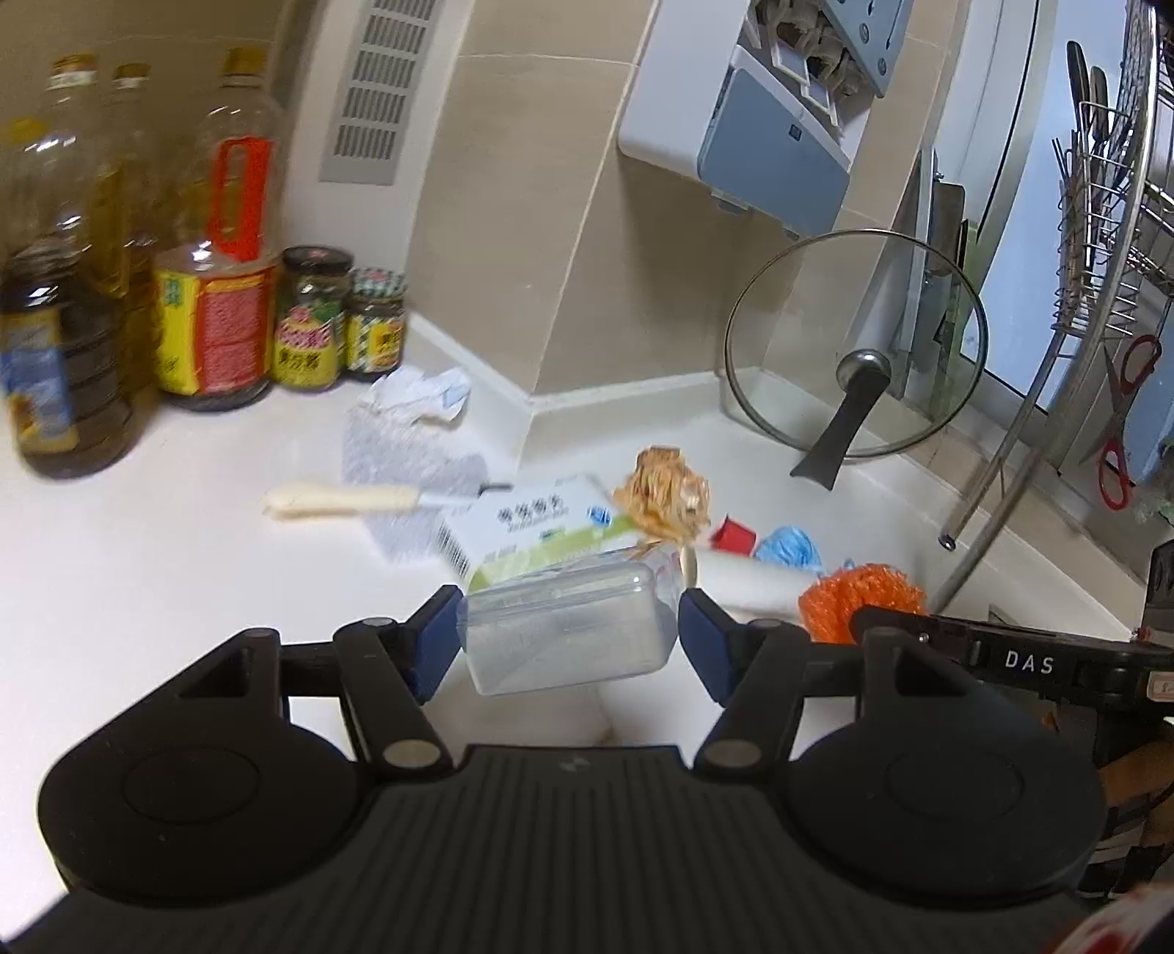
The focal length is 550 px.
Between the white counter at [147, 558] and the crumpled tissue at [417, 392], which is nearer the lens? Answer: The white counter.
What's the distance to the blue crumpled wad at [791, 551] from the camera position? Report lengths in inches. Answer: 16 inches.
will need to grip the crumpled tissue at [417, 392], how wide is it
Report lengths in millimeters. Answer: 46 millimeters.
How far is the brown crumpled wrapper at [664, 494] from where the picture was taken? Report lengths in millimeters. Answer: 409 millimeters.
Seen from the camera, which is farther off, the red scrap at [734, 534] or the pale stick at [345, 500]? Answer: The red scrap.
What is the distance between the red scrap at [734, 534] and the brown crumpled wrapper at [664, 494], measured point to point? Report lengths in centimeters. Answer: 6 centimeters.
